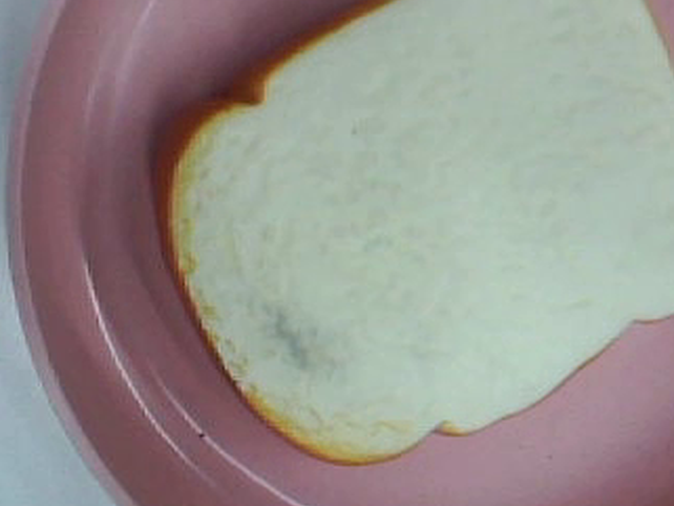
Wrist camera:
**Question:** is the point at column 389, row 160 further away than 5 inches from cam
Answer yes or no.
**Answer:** Yes

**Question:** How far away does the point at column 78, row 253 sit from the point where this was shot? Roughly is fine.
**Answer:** Roughly 10 inches

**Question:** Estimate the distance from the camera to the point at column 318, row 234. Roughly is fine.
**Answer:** Roughly 9 inches

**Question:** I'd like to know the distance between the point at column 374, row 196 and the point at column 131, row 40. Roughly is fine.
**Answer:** Roughly 3 inches

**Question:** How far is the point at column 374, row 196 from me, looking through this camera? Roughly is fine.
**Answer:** Roughly 9 inches

